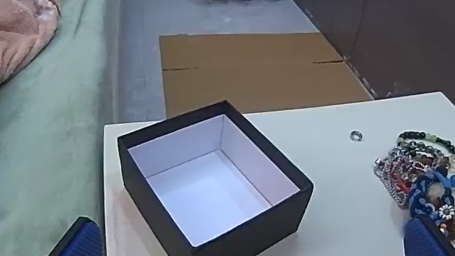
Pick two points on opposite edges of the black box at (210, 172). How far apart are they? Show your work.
Real size ≈ 13.0 cm
Endpoints: (176, 116), (259, 252)
Apparent size = √((259 - 176)² + (252 - 116)²) = 159 px
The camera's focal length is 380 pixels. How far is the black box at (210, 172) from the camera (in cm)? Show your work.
Distance from the camera = focal length · real size / apparent size = 380 · 13.0 / 159 = 31.1 cm
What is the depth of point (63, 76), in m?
0.445
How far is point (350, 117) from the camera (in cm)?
43.6
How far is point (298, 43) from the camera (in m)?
1.516
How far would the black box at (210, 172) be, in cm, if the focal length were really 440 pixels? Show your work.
Distance from the camera = focal length · real size / apparent size = 440 · 13.0 / 159 = 36.0 cm
